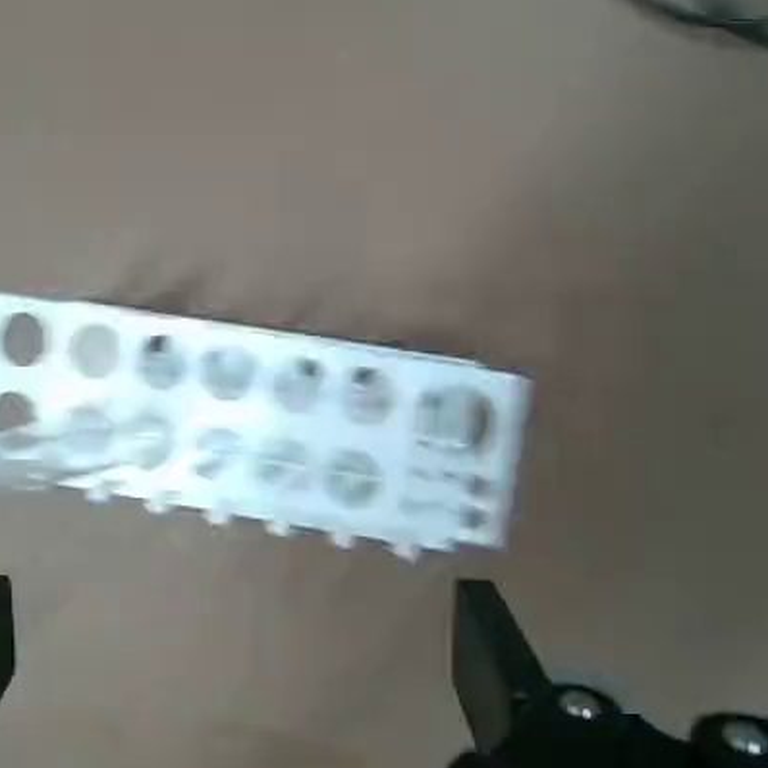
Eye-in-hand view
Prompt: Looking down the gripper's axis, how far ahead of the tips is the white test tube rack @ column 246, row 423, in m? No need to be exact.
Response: Roughly 0.15 meters

